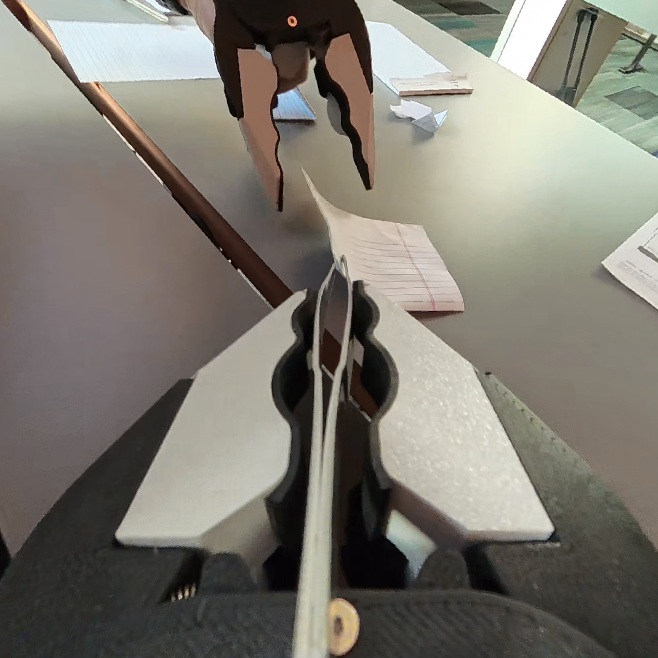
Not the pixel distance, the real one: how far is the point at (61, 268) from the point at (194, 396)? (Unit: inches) 9 inches
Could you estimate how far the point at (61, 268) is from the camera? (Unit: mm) 258 millimetres
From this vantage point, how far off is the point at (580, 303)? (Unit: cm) 34 centimetres
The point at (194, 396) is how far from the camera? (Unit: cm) 9 centimetres
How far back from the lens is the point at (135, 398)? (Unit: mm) 218 millimetres
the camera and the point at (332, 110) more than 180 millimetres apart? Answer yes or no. yes
